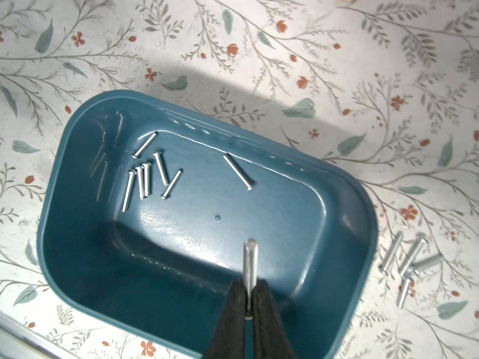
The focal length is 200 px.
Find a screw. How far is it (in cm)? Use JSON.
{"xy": [153, 136], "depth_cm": 20.7}
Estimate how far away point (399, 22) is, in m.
0.20
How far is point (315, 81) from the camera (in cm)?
20.6
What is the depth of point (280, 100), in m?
0.21
